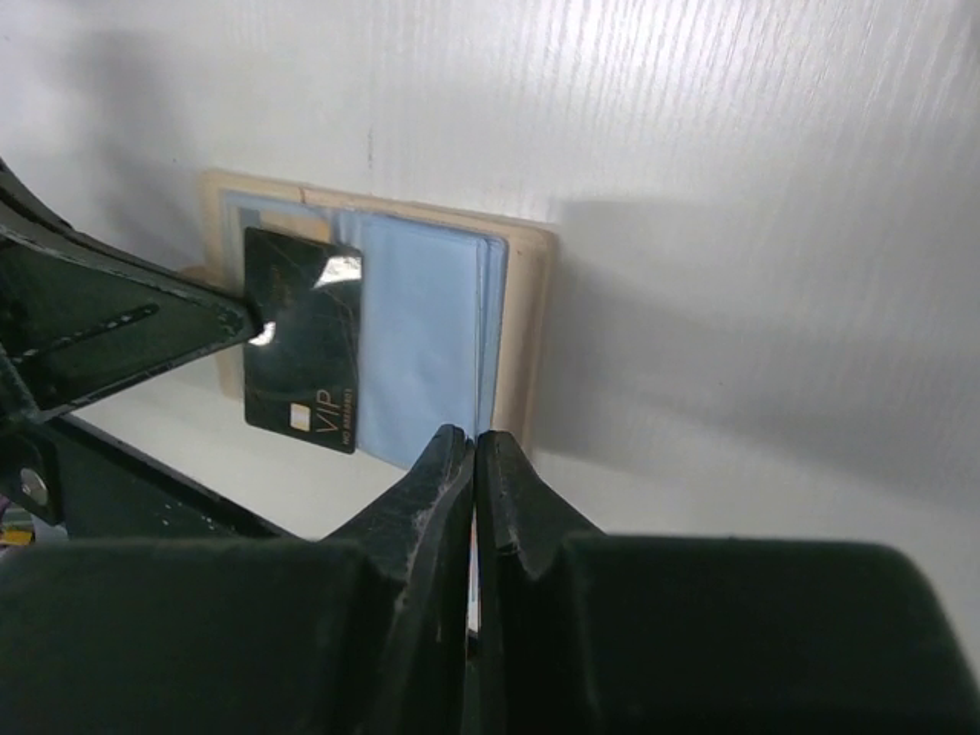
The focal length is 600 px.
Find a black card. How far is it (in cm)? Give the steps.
Location: (300, 282)
Opposite edges: (302, 238), (302, 438)
Size in pixels = 438 - 238 = 200 px
True size ≈ 8.6 cm
Depth = focal length * true size / size in pixels = 600 * 8.6 / 200 = 25.8 cm
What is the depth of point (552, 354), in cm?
20.6
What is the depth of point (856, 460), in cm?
17.1
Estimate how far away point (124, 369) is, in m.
0.23
